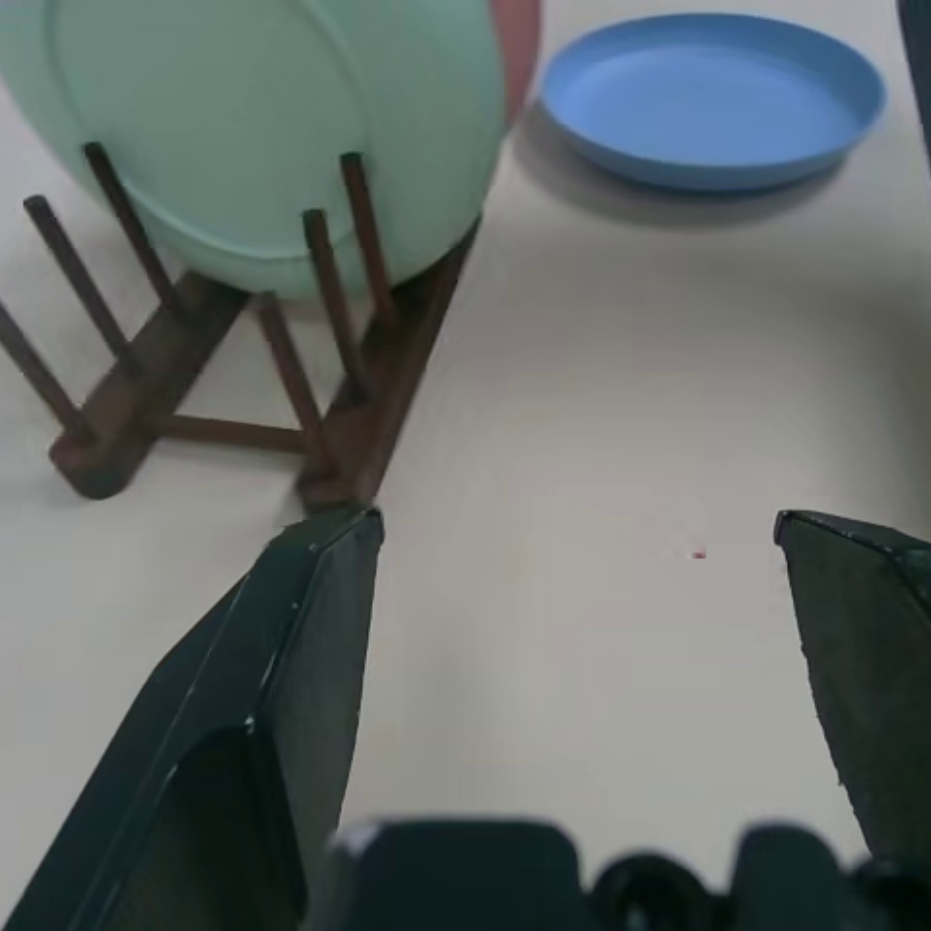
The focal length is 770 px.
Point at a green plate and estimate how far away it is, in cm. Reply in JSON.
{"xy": [224, 107], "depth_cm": 25.1}
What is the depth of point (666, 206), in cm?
38.8
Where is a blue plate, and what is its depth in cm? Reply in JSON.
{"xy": [699, 101], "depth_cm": 44.3}
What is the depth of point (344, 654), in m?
0.082
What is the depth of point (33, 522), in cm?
28.1
